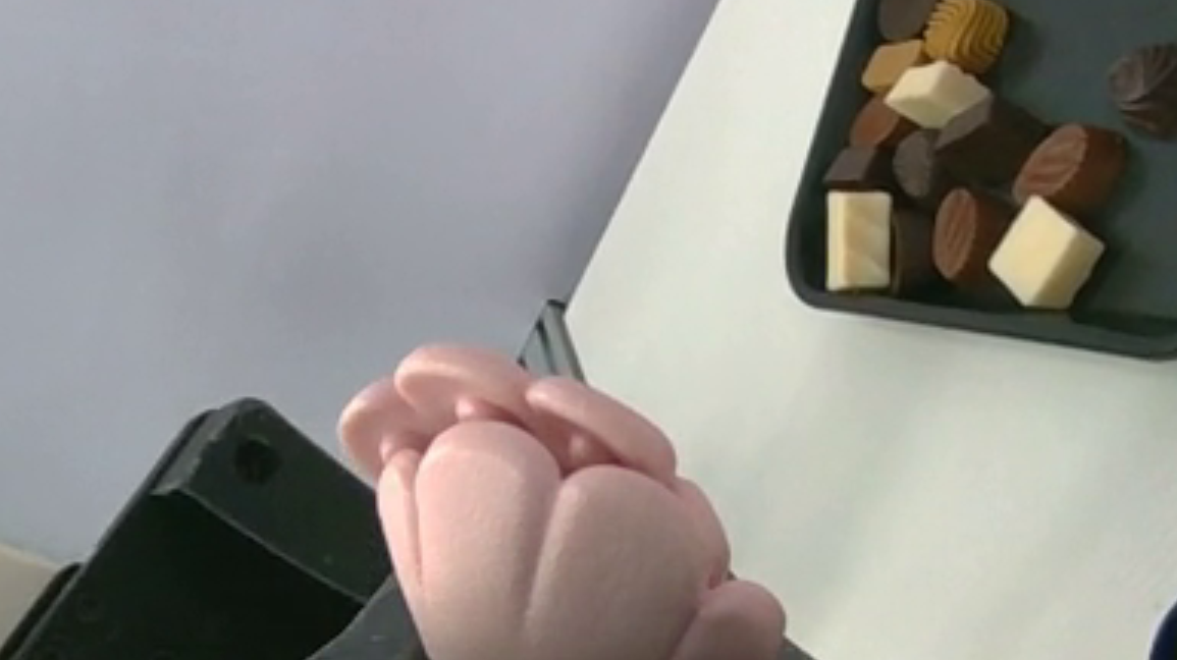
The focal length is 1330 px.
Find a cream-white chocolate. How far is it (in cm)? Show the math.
Pixel: (860, 212)
Edges: (859, 190), (859, 288)
Size in the image = 288 − 190 = 98 px
Actual size ≈ 3.5 cm
Depth = focal length × actual size / size in the image = 1330 × 3.5 / 98 = 47.5 cm
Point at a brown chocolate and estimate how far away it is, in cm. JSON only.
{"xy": [1166, 74], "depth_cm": 37.2}
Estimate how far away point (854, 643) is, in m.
0.455
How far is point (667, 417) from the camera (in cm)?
63.6
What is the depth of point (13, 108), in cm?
71.0
